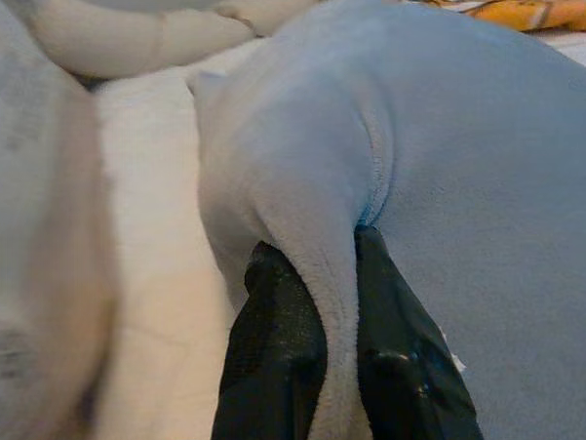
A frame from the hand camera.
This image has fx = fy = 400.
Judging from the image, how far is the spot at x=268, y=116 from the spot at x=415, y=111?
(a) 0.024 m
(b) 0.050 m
b
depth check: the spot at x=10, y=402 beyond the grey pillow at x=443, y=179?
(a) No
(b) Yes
b
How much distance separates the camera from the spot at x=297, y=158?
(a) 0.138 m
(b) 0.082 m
b
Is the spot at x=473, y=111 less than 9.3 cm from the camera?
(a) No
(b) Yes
a
